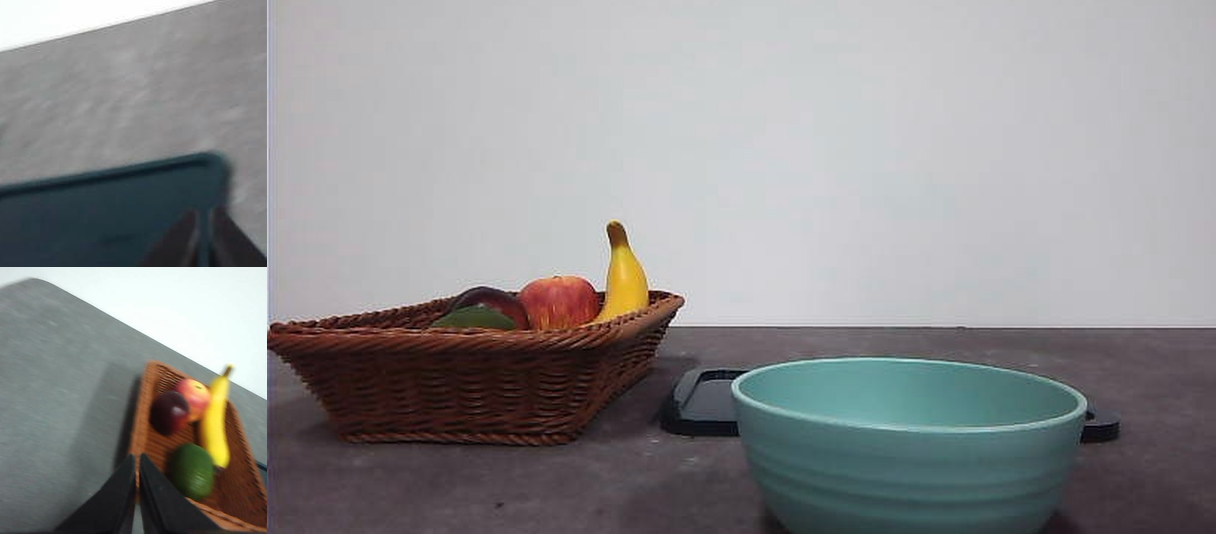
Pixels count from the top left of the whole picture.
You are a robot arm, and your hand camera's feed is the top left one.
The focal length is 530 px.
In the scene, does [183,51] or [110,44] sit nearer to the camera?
[183,51]

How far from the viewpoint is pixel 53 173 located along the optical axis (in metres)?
0.513

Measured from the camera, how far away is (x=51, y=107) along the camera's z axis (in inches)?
24.88

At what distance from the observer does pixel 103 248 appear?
40.1cm

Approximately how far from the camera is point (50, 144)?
1.842ft

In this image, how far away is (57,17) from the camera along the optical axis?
2.625ft

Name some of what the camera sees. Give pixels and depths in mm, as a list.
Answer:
- dark tray [37, 253]: 427 mm

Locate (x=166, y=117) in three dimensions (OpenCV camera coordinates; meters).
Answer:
(0.032, -0.016, 0.523)

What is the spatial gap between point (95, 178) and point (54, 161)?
0.070m

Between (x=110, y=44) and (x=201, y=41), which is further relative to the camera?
(x=110, y=44)

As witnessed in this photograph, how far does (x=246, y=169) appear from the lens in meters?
0.414

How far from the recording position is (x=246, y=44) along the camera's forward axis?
1.923 ft

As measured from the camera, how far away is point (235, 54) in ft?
1.884

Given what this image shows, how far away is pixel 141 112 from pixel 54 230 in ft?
0.523

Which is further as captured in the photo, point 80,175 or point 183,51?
point 183,51

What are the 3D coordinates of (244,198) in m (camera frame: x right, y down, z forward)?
(0.081, 0.048, 0.390)

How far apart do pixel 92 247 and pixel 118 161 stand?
10.3 centimetres
